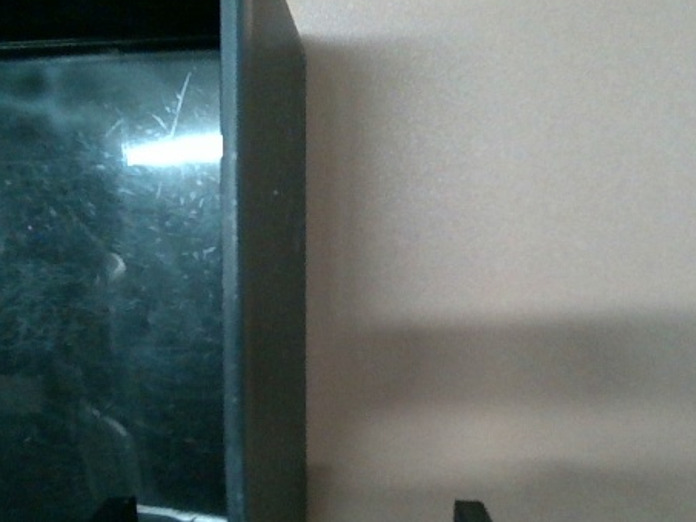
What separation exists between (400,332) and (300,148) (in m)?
0.073

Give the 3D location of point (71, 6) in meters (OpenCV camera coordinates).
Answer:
(-0.085, -0.078, 0.186)

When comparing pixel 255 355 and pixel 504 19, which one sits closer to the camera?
pixel 255 355

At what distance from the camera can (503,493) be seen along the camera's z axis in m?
0.210

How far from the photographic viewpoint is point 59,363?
22.5cm

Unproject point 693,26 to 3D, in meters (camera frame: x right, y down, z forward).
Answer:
(0.112, -0.076, 0.198)

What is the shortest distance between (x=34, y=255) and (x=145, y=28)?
3.71 inches

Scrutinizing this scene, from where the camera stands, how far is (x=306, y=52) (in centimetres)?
21.4

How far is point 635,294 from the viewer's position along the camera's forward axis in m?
0.202

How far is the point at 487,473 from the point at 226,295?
0.140 meters

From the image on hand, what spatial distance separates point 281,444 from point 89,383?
10.4 cm

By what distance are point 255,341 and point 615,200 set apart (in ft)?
0.459

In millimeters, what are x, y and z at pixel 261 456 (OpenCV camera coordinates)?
(-19, 44, 131)

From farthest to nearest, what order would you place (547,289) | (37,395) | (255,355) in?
(37,395)
(547,289)
(255,355)

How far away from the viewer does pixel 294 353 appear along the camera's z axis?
18.6 cm

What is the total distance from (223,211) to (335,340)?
0.365 feet

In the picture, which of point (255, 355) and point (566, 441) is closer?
point (255, 355)

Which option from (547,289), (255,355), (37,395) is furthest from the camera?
(37,395)

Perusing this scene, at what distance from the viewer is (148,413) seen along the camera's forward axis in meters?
0.221

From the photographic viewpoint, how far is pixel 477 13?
208 mm

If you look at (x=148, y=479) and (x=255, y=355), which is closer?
(x=255, y=355)

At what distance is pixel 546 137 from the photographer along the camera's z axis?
0.674ft

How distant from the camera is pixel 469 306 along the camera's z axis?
0.210m
